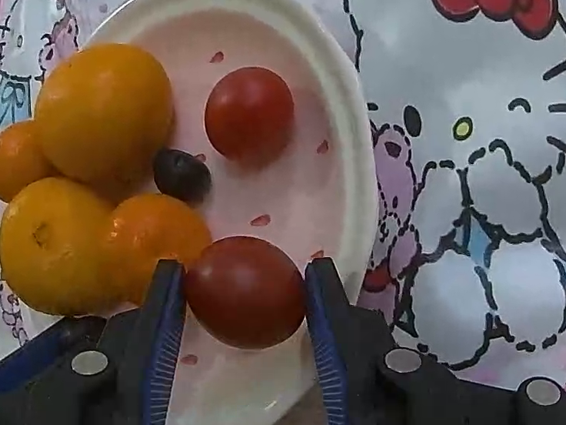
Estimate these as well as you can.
In a mirrored, selfie-style preview of this shot, which way from the mandarin at 50,237 is the red tomato at 242,289: left or right?
left
After a horizontal flip of the image, would the mandarin at 50,237 sit on the left side of the red tomato at 242,289?
no
If the camera's far clipping plane were pulled steadily inward, which of the mandarin at 50,237 or the red tomato at 242,289 would get clipped first?
the mandarin
In a depth map where nearer surfaces are rendered brighter, which of the red tomato at 242,289 or the mandarin at 50,237 would appear darker?
the mandarin
